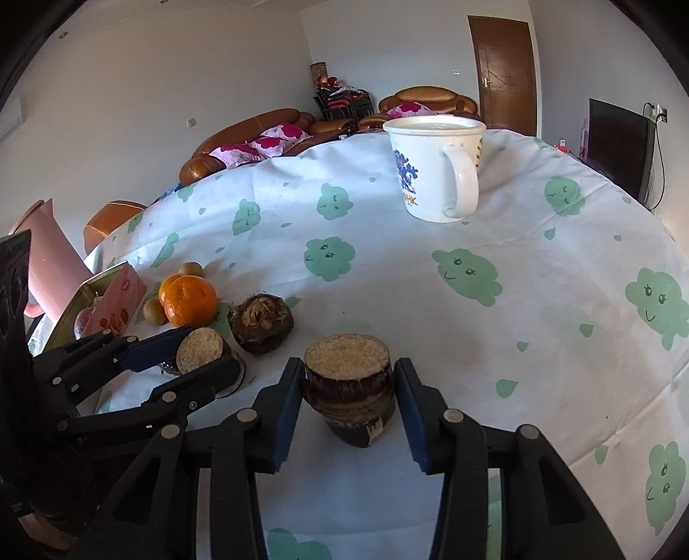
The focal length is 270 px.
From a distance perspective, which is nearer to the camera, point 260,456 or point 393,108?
point 260,456

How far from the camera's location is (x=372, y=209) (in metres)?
0.283

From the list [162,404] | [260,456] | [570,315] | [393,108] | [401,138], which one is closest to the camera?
[260,456]

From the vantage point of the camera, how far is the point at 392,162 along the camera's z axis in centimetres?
30.4

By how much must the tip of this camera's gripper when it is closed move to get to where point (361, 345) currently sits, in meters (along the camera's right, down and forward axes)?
(0.005, -0.015, -0.013)

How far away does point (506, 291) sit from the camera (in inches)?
6.45

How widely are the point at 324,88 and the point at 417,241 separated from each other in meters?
4.195

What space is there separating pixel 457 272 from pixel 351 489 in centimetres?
16.2

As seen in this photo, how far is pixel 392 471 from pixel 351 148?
35.3cm

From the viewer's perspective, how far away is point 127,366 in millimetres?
114

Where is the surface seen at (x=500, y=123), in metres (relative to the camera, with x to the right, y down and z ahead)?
(2.243, -2.533, 2.769)

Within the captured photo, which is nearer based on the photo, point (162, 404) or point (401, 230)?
point (162, 404)

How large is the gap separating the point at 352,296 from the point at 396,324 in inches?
1.63

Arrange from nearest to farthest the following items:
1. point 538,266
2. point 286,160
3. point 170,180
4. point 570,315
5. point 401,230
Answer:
point 570,315
point 538,266
point 401,230
point 286,160
point 170,180

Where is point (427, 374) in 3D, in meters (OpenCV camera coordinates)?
(0.044, 0.043, 0.137)

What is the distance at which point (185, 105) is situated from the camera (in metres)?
1.854

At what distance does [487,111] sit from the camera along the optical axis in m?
2.734

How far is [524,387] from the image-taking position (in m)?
0.115

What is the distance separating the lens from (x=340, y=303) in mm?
187

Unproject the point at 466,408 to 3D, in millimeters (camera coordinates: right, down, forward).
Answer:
(61, 58, 118)

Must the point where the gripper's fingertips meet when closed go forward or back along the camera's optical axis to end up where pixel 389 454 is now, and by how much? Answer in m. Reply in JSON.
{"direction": "back", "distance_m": 0.019}

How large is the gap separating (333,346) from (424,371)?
0.057 meters

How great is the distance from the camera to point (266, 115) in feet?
8.569

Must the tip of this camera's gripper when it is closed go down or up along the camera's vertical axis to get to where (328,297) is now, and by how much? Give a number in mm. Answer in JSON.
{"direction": "up", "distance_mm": 36}

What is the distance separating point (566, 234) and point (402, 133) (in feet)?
0.551

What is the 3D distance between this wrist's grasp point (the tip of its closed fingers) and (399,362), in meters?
0.030

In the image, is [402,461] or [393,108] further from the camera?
[393,108]
